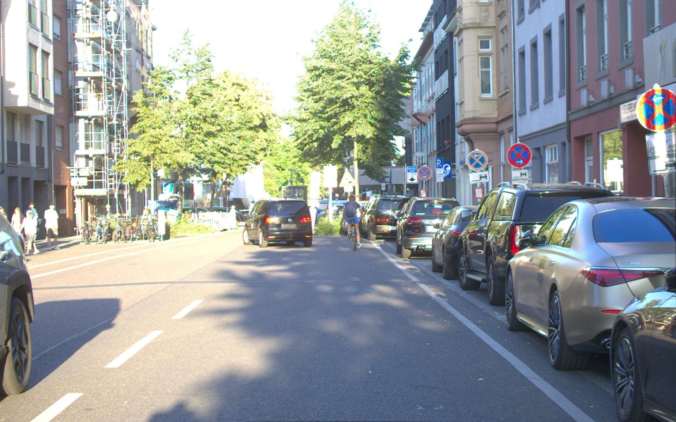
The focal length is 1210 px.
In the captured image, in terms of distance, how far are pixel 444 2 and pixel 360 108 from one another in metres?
8.37

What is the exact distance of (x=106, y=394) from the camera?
9.26m

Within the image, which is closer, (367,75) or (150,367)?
(150,367)

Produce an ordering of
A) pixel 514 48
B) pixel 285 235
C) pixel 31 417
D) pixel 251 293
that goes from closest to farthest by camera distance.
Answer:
1. pixel 31 417
2. pixel 251 293
3. pixel 285 235
4. pixel 514 48

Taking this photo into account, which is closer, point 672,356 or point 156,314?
point 672,356

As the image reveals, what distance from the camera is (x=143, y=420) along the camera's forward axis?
800 centimetres

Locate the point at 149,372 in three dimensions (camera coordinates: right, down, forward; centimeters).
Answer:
(-159, 141, 1030)

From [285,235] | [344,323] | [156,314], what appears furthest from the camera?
[285,235]

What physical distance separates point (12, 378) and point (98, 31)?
187 ft

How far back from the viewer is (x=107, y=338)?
13.1 m

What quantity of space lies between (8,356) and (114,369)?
2094 millimetres

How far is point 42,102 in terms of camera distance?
5100cm

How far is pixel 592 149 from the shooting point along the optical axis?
105 ft

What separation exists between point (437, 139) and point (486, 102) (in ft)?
105

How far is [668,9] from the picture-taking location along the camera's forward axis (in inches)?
959

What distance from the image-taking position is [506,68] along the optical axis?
152 ft

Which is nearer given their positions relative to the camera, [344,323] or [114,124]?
[344,323]

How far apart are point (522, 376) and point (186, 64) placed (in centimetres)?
5793

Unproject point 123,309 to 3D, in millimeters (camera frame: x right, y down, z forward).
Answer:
(-2911, 1404, 16501)

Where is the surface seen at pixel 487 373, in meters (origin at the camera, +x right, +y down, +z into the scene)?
(1.29, 1.42, 10.28)

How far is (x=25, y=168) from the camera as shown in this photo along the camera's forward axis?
5196 centimetres

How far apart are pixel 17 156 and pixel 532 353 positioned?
41917mm

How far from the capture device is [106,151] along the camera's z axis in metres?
62.5
